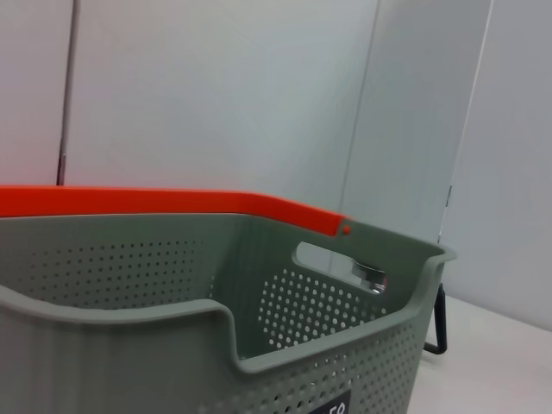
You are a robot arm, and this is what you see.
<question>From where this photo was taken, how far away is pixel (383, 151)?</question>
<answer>about 79.9cm</answer>
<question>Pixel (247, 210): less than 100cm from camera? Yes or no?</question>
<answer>yes</answer>
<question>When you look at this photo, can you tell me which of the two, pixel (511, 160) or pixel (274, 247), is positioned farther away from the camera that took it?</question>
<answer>pixel (511, 160)</answer>
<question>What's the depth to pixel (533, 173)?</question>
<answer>about 93.4cm</answer>
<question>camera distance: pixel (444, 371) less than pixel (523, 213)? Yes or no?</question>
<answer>yes</answer>
